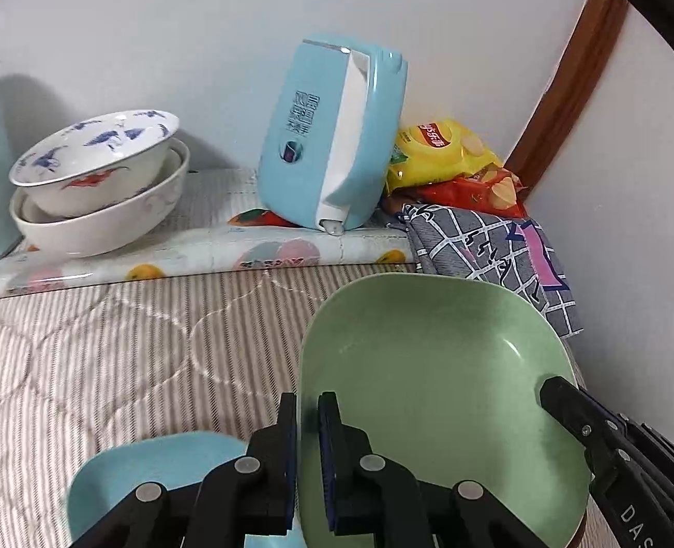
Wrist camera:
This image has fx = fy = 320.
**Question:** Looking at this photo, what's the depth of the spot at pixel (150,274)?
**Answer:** 24.7 cm

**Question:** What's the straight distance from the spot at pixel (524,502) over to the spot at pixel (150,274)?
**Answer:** 31.7 cm

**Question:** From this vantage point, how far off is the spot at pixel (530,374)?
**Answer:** 14.7 cm

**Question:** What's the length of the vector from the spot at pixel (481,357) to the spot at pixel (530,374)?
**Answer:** 3.2 cm

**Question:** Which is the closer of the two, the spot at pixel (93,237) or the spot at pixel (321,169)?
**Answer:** the spot at pixel (93,237)

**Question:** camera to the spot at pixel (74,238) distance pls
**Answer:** 19.1 cm

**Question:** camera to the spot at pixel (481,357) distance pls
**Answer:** 15.7 cm

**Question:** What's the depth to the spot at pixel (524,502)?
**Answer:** 10.7 cm

